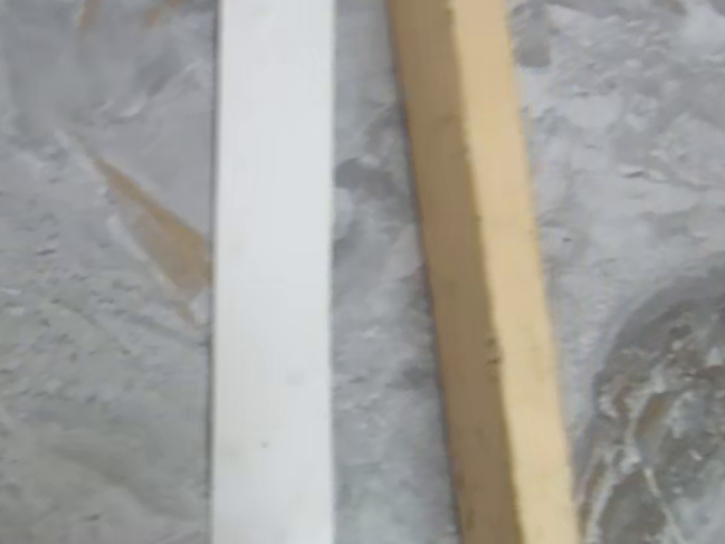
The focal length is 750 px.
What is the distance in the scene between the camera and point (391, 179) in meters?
0.166

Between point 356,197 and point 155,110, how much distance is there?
4.5 cm

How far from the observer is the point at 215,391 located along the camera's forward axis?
0.462 ft

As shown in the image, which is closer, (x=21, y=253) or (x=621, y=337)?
(x=21, y=253)

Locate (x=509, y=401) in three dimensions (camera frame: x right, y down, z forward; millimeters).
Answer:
(28, 25, 152)

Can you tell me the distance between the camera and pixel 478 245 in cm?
15.6

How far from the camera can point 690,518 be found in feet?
0.634

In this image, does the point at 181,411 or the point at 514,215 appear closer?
the point at 181,411

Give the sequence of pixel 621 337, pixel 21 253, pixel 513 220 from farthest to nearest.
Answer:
pixel 621 337, pixel 513 220, pixel 21 253

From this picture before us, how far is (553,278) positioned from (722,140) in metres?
0.068

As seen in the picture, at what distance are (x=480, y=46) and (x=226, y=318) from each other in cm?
7.4

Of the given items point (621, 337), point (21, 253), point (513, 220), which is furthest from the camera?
point (621, 337)

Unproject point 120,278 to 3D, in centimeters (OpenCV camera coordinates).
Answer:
(-4.6, 0.1, 13.5)

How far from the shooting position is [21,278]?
12.7cm

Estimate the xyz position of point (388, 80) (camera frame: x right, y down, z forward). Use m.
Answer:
(0.004, -0.038, 0.169)

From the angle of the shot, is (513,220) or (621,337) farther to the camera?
(621,337)

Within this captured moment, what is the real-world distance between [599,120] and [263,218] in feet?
0.305

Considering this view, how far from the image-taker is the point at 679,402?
0.196 meters

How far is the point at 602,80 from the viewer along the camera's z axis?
0.199 m

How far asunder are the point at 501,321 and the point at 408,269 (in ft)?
0.076

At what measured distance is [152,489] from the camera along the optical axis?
0.133 m

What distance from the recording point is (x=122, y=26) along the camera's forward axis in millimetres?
142
